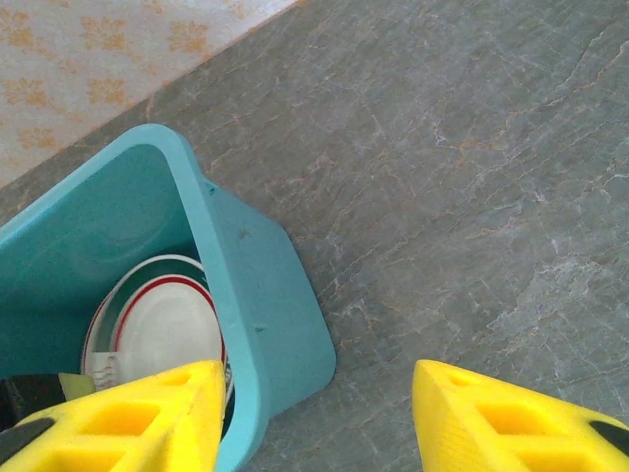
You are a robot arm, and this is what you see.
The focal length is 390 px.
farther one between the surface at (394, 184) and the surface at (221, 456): The surface at (394, 184)
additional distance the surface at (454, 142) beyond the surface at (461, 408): 29.4 cm
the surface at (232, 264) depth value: 22.1 cm
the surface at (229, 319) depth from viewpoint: 20.6 cm
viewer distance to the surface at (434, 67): 38.5 cm
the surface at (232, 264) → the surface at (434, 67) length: 29.7 cm
